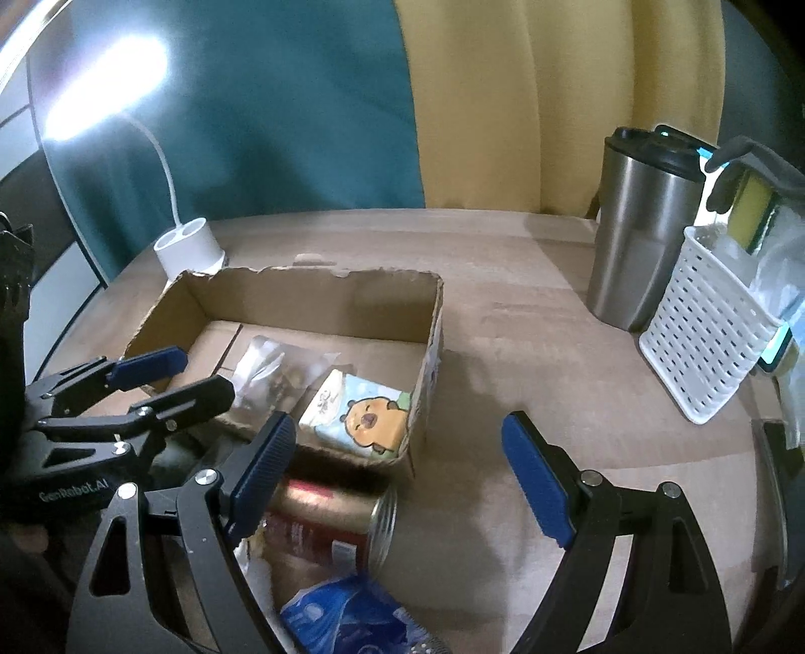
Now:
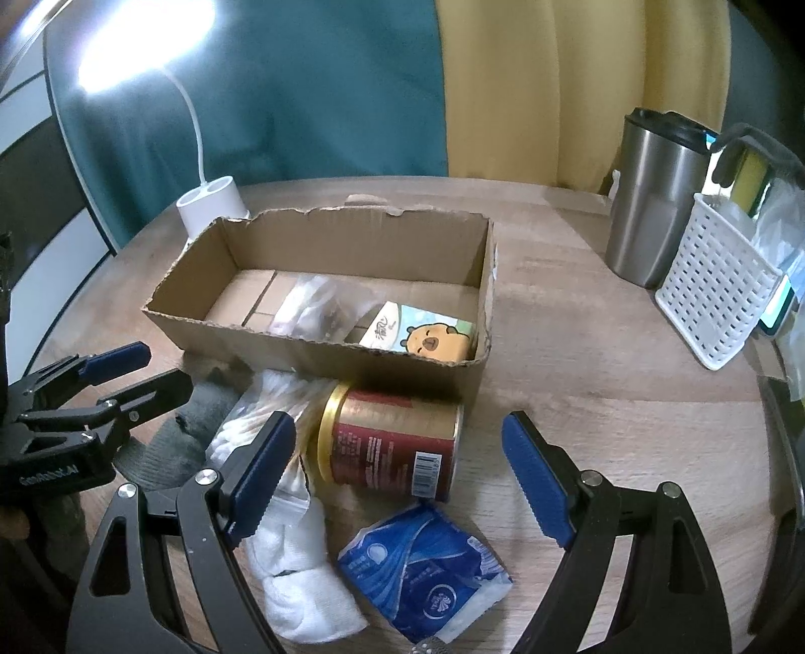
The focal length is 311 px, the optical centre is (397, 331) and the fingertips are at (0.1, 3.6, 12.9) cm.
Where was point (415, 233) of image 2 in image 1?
[363, 294]
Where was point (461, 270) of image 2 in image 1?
[411, 330]
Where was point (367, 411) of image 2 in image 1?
[292, 497]
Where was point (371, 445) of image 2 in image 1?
[294, 529]
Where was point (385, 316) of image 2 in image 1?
[328, 387]
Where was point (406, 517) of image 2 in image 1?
[338, 585]
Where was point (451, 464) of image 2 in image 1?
[365, 554]
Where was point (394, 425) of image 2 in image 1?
[314, 514]
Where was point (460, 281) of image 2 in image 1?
[414, 340]
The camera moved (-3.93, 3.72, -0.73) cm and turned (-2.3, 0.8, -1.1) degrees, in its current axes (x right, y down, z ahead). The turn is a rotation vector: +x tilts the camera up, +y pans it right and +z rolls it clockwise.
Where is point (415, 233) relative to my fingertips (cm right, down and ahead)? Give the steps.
Same point in image 1: (363, 294)
Lens distortion: small
With the camera's turn undone = (363, 294) rotated by (2.3, -0.8, 1.1) degrees = (359, 281)
Parallax in x = 359 - 415 = -56 px
Pixels from centre = 359 - 397 = -38 px
Depth = (focal length * move right - pixels from centre * move ahead) / parallax = (311 * (-3.93) - (-38) * (-0.73)) / (-56) = (-1222.23 - 27.74) / (-56) = -1249.97 / (-56) = 22.3 cm
Right of the camera: about 1.3 cm
Down from the camera: about -7.3 cm
From the fingertips = (right, down, depth) - fingertips = (1.3, -7.3, 22.3) - (0.1, 3.6, 12.9) = (1.2, -10.9, 9.4) cm
Between the fingers? no
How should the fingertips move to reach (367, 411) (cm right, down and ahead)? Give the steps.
Same point in image 1: (292, 497)
Lens distortion: too large to triangulate
Estimated depth: about 13.4 cm
Right of the camera = (x - centre x) * depth / focal length = (367 - 397) * 13.4 / 311 = -1.3 cm
Down from the camera = (y - centre y) * depth / focal length = (411 - 331) * 13.4 / 311 = 3.4 cm
From the fingertips = (right, down, depth) - fingertips = (-1.3, 3.4, 13.4) - (0.1, 3.6, 12.9) = (-1.4, -0.2, 0.5) cm
Between the fingers? yes
